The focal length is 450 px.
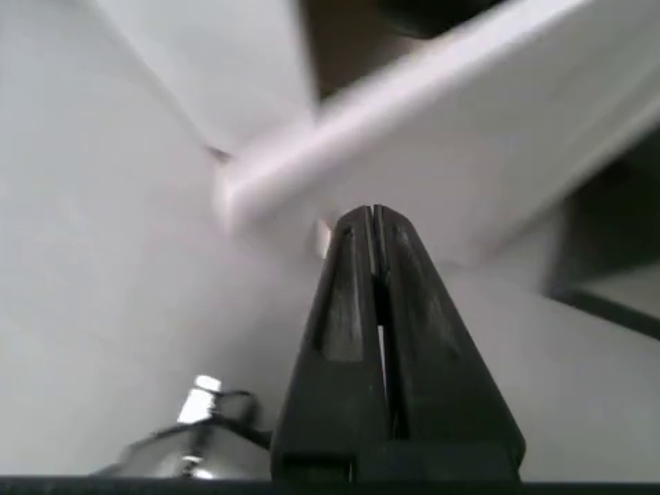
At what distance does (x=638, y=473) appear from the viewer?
77.7 centimetres

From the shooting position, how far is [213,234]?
93.8 cm

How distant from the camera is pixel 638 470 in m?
0.774

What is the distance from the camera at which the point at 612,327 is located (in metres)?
0.824

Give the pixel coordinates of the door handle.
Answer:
(201, 404)
